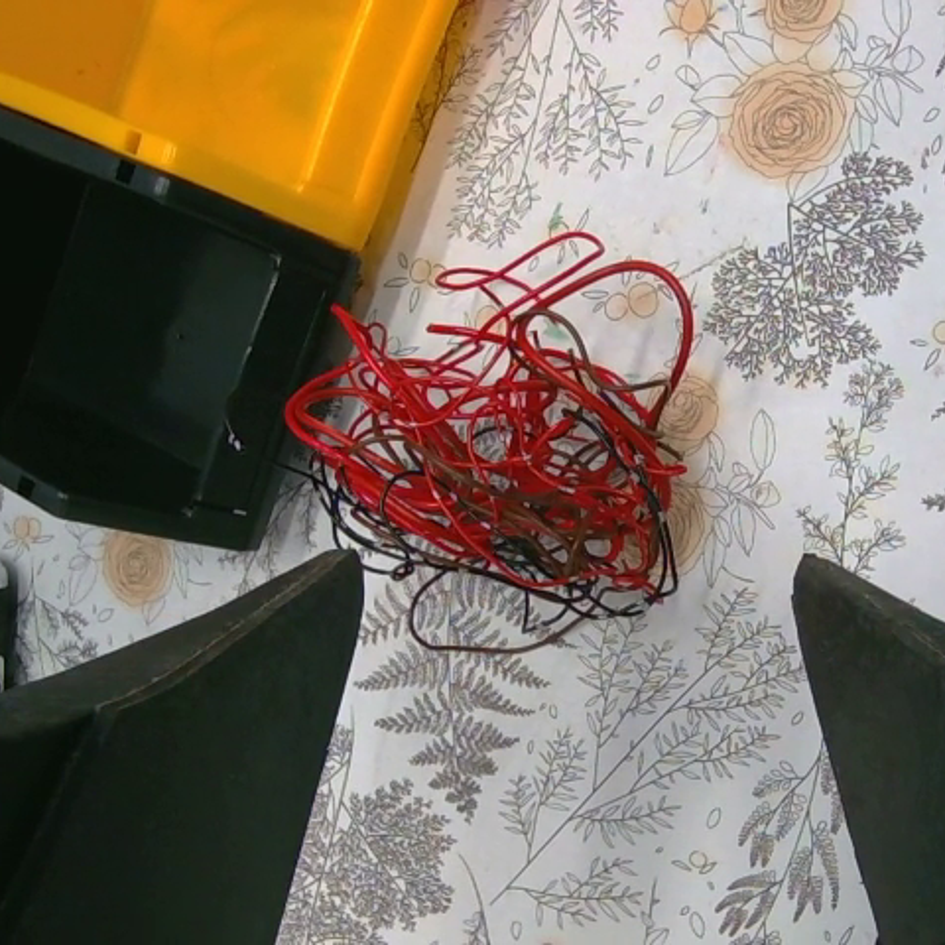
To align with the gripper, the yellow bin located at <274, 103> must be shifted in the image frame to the right.
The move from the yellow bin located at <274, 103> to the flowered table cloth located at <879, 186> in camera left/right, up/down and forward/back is 22.9 centimetres to the right, 6.0 centimetres down and 6.6 centimetres back.
